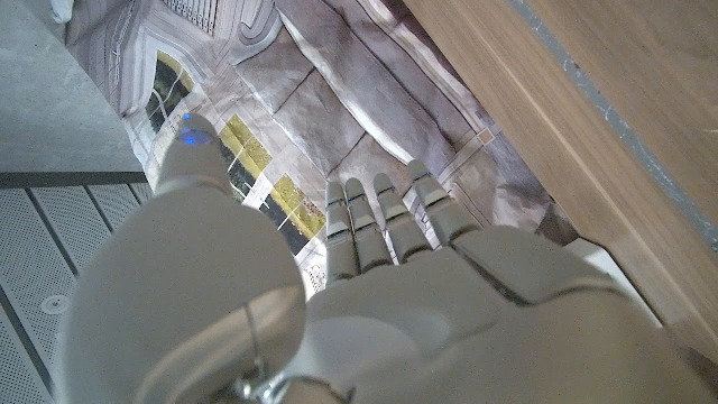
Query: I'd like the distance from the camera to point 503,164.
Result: About 20.2 inches.
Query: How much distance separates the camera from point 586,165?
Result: About 12.2 inches.
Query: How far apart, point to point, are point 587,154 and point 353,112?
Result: About 17.2 inches.
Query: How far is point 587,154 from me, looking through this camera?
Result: About 11.4 inches.
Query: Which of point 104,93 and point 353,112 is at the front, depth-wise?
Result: Point 353,112.
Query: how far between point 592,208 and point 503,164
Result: About 7.1 inches.
